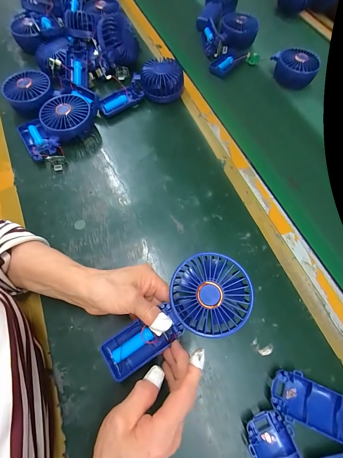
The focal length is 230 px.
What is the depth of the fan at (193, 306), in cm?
25.3
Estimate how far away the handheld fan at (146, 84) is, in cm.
44.6
